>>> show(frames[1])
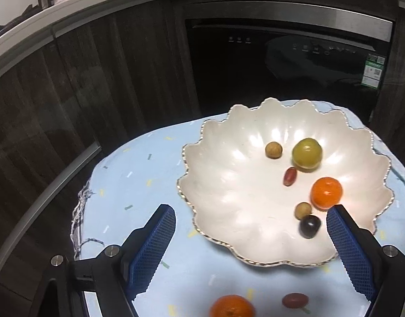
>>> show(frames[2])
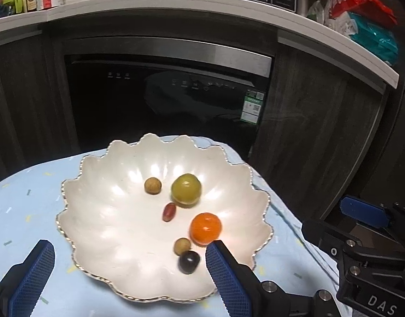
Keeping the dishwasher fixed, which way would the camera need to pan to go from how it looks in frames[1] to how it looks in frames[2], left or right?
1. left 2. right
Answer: 2
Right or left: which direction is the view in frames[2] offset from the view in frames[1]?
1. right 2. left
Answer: 1
